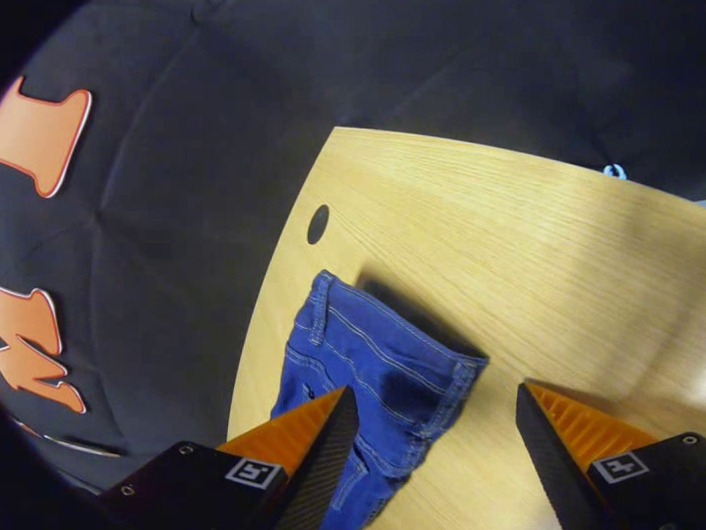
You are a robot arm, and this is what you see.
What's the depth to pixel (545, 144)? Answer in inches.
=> 17.5in
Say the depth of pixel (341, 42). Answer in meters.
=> 0.346m
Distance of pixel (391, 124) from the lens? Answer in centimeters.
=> 49.9cm
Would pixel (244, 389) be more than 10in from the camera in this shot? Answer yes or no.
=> Yes
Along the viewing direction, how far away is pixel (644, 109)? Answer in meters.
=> 0.281m
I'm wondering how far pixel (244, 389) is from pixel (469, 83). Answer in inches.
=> 28.5in
